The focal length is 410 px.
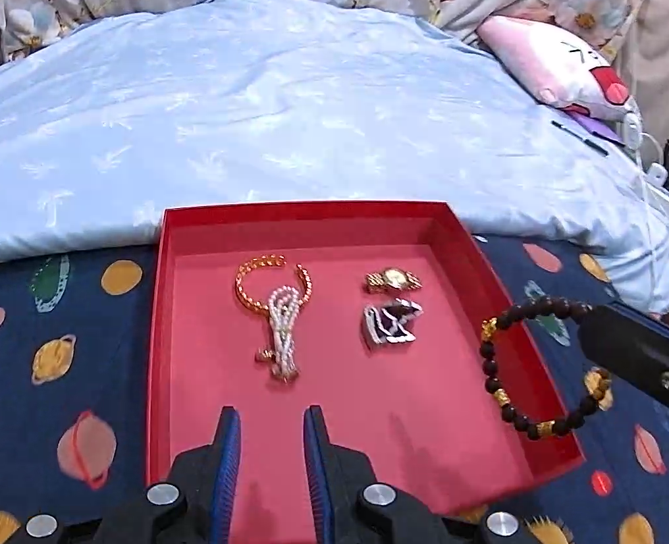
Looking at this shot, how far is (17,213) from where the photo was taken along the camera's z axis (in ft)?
0.91

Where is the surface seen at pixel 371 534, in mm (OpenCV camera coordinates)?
(9, 51, 68)

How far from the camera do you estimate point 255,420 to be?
0.23 meters

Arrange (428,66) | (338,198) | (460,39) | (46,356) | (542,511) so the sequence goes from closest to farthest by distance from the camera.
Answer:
(542,511), (46,356), (338,198), (428,66), (460,39)

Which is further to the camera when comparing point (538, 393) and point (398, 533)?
point (538, 393)

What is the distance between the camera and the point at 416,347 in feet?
0.96

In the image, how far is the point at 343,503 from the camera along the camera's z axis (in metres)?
0.07

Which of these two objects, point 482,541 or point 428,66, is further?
point 428,66

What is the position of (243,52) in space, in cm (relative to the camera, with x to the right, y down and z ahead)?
(-14.6, -39.9, 64.0)

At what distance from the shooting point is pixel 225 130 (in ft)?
1.35

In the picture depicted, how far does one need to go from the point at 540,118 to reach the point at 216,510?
84.9 centimetres

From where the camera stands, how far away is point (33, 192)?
0.30 metres

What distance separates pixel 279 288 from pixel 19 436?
8.45 inches

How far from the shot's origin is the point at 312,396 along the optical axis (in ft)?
0.83

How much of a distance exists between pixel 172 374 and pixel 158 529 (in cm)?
19.7

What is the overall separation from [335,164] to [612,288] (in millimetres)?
356

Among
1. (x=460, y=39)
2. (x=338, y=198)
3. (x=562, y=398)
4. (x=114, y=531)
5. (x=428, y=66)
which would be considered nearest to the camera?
(x=114, y=531)

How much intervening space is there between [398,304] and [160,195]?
0.705 ft

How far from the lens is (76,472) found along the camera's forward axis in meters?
0.18

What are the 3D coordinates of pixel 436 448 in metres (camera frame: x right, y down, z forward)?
(0.069, 0.111, 0.239)

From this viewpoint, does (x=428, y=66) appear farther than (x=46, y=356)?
Yes

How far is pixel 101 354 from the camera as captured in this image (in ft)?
0.81

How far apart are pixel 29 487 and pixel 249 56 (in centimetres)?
68.2
